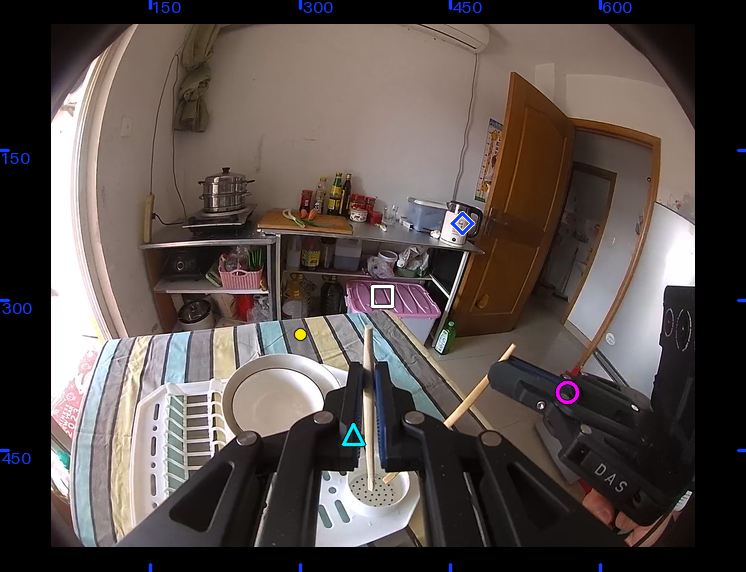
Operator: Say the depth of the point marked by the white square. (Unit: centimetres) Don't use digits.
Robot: one hundred forty-six centimetres
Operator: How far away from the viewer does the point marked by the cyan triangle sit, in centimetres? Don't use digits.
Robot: seven centimetres
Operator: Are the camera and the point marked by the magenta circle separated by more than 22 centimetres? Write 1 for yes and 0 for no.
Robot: 0
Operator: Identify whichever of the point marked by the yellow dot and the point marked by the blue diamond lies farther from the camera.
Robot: the point marked by the blue diamond
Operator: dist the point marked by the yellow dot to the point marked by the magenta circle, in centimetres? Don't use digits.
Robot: forty-seven centimetres
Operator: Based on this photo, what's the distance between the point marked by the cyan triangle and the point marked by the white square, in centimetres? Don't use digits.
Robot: one hundred thirty-nine centimetres
